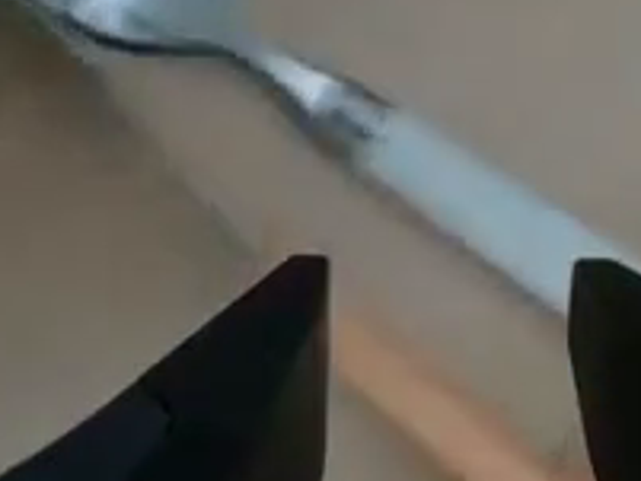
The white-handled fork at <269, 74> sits 6.6 inches from the camera.
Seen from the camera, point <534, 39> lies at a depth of 7.3 inches.
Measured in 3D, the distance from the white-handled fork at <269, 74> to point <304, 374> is 3.6 inches.
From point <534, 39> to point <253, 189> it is 2.4 inches.
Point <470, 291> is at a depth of 7.4 inches.
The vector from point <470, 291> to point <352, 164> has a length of 1.3 inches.
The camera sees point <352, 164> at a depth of 6.9 inches.
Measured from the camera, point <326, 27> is 6.8 inches away.
